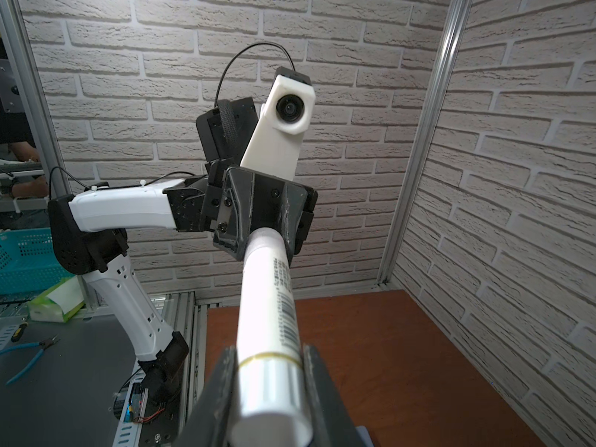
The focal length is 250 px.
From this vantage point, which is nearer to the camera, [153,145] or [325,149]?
[153,145]

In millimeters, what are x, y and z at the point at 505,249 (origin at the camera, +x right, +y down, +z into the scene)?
(492, 58, 660)

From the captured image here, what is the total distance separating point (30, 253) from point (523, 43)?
1599 mm

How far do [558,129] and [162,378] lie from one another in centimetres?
93.2

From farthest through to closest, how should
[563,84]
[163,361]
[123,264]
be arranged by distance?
[563,84] → [163,361] → [123,264]

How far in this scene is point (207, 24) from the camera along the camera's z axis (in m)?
0.54

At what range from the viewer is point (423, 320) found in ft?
2.78

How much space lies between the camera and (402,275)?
0.99 metres

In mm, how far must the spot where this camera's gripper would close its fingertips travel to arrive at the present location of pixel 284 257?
56

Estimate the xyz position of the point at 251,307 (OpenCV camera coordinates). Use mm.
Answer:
(-19, 31, 99)

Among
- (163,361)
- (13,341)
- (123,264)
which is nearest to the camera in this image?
(123,264)

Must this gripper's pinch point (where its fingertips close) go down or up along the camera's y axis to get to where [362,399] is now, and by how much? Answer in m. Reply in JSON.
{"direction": "down", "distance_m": 0.333}

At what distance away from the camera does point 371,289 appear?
98.6 centimetres

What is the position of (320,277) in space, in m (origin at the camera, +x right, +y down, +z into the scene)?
(0.079, 0.193, 0.983)

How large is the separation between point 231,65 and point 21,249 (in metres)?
1.01

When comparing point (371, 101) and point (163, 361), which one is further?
point (371, 101)

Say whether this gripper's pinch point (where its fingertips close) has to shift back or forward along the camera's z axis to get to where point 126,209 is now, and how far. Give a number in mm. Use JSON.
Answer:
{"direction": "forward", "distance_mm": 233}

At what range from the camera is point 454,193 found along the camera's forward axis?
775 millimetres

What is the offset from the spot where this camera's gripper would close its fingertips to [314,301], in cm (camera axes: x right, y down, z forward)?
(6.0, 19.6, 76.7)

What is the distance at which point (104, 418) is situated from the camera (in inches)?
19.24

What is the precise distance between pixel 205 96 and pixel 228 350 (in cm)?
65.3

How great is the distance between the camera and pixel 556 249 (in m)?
0.57

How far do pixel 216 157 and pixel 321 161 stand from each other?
0.53 m

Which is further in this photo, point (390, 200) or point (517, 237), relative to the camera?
point (390, 200)

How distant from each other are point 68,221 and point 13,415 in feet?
1.52

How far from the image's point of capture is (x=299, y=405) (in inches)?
2.63

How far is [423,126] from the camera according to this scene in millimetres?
822
